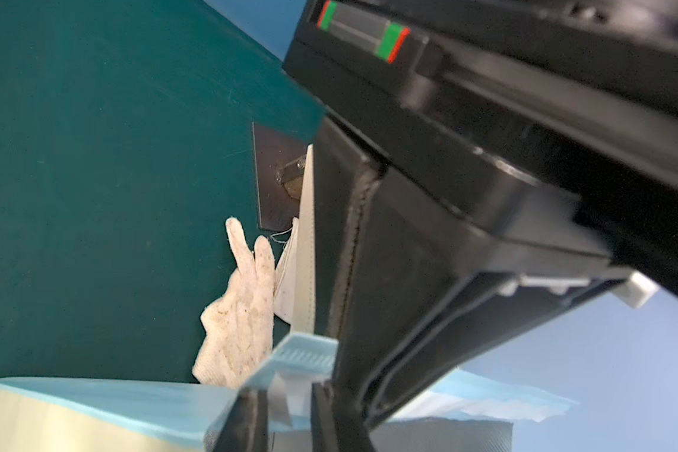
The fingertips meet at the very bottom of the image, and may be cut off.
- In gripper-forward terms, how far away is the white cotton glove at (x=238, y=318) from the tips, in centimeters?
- 26.9cm.
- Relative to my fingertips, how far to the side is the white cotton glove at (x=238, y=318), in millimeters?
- Left by 51mm.
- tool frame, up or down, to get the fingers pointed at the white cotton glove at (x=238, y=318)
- Down.
